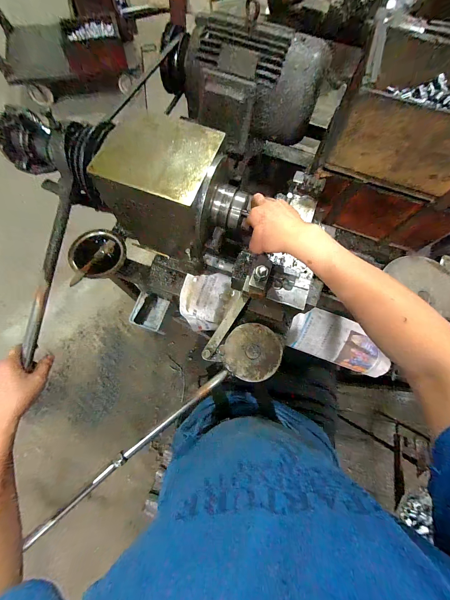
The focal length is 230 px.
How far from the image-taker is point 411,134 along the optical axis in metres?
0.416

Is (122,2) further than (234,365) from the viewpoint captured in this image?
Yes

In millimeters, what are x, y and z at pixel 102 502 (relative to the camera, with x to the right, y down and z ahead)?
(-506, 838, 969)

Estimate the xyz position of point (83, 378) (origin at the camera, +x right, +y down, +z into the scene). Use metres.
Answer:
(-0.752, 0.419, 1.243)

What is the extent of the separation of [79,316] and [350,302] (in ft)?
4.715

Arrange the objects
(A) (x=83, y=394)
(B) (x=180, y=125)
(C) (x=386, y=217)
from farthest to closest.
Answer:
(A) (x=83, y=394) → (C) (x=386, y=217) → (B) (x=180, y=125)

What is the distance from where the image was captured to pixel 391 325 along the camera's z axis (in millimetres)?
251

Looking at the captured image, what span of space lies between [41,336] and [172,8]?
1.413 meters

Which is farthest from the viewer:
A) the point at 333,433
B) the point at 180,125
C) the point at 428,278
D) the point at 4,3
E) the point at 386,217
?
the point at 4,3

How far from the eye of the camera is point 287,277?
16.06 inches

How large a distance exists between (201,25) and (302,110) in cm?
28.2

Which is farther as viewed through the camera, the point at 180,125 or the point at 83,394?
the point at 83,394

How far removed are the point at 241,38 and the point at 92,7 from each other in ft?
6.354

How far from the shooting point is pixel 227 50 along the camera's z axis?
0.495 meters

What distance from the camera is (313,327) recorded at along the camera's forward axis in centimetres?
57.6

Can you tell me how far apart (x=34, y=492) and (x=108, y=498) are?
14.60 inches

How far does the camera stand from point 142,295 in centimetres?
66.5

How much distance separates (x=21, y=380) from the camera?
1.111ft

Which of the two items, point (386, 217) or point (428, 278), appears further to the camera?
point (386, 217)

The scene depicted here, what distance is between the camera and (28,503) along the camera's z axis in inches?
40.64

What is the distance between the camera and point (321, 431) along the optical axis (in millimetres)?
503

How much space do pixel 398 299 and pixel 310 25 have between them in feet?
3.735

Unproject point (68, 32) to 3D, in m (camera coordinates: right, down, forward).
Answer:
(-1.014, -1.741, 1.519)
